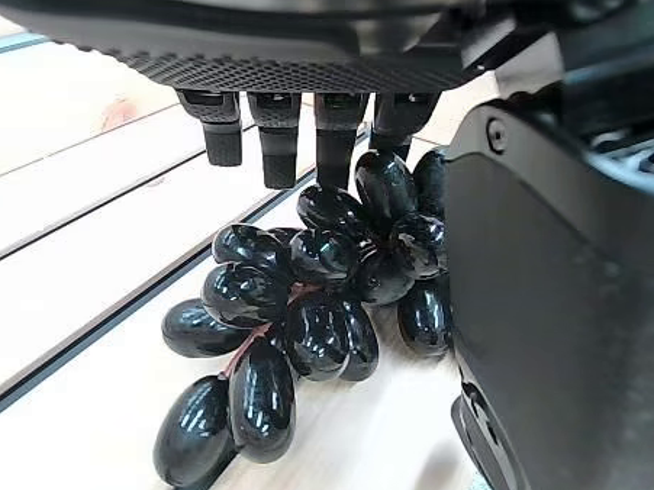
(1) Estimate depth: pixel x=619, y=215.
(a) 4 centimeters
(b) 6 centimeters
Solution: b
(2) Compare the depth of pixel x=505, y=118 and pixel x=527, y=474. Which is farther?
(a) pixel x=505, y=118
(b) pixel x=527, y=474
Solution: b
(3) Which is nearest the camera out of pixel x=16, y=163 and pixel x=428, y=367?
(a) pixel x=428, y=367
(b) pixel x=16, y=163
Solution: a
